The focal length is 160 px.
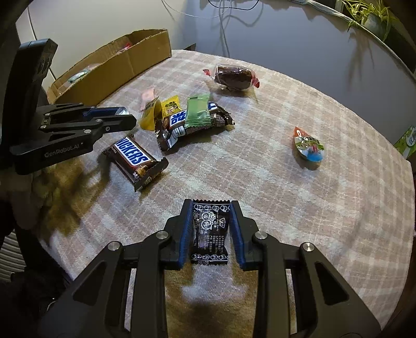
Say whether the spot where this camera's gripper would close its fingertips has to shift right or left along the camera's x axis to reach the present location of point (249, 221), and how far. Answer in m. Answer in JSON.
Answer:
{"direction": "right", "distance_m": 0.023}

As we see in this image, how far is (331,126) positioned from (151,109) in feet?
0.78

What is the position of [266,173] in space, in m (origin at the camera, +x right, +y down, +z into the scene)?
(0.054, 0.009, 0.144)

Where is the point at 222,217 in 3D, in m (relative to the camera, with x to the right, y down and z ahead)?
(0.010, 0.040, 0.113)

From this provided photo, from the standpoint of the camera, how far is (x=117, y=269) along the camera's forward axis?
0.166ft

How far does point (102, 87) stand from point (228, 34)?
23.76 inches

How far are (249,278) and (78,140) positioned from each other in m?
0.17

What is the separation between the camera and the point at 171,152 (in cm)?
15.9

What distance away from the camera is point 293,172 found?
0.14 metres

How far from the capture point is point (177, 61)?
0.850ft

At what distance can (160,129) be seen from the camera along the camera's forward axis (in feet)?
0.53

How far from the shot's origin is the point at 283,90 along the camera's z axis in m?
0.21

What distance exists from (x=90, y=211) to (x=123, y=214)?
0.04m

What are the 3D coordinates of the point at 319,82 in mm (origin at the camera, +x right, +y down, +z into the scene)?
(452, -334, 479)

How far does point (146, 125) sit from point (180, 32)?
0.62 m

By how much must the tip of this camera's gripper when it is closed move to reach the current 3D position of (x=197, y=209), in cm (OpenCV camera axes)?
(-1.0, -0.3, -1.4)

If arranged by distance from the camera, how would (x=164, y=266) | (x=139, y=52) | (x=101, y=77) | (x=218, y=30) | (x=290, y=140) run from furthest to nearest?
(x=218, y=30)
(x=139, y=52)
(x=101, y=77)
(x=290, y=140)
(x=164, y=266)

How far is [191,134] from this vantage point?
0.555 feet

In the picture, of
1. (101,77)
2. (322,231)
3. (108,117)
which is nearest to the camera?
(322,231)

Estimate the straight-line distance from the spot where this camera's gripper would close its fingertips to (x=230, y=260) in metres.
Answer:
0.05

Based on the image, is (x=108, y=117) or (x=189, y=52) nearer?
(x=108, y=117)

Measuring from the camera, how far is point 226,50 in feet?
1.96

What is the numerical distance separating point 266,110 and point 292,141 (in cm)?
5.3

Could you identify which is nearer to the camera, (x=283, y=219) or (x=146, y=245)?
(x=146, y=245)

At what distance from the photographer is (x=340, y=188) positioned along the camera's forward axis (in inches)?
5.13

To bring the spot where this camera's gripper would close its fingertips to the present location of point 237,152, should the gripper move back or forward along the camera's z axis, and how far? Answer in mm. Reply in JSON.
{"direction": "forward", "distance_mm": 27}

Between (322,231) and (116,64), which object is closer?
(322,231)
